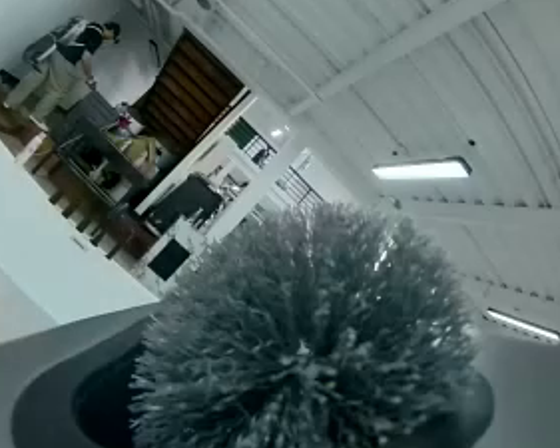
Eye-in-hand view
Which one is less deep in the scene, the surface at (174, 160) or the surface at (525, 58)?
surface at (525, 58)
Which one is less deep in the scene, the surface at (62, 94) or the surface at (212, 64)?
surface at (62, 94)
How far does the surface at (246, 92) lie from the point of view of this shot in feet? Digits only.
13.3
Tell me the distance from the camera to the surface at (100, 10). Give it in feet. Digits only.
10.7
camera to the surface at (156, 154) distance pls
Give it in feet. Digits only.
12.1
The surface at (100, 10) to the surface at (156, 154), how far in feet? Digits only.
8.0
